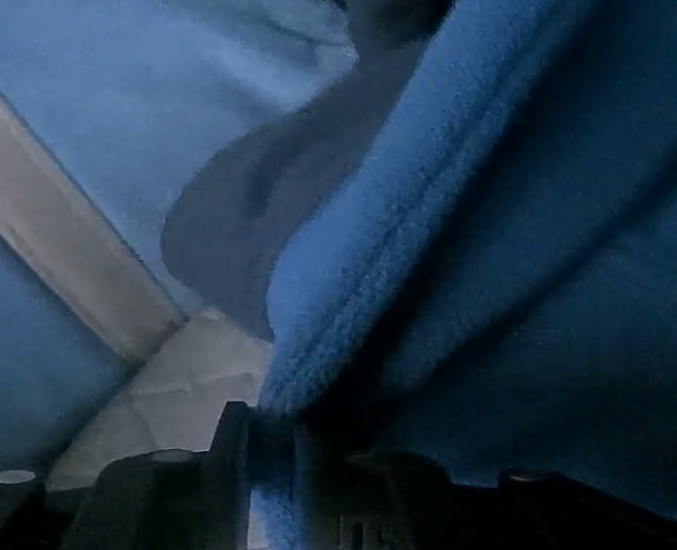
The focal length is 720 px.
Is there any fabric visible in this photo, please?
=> Yes, there is.
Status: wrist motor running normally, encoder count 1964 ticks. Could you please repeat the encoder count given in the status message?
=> 1964 ticks
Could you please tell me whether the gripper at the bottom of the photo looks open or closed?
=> Closed on blue fabric
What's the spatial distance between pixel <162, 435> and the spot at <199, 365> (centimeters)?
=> approximately 4.0 centimetres
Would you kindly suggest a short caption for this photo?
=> Gripper holding fuzzy blue fabric
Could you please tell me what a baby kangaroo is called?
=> A baby kangaroo is called a joey.
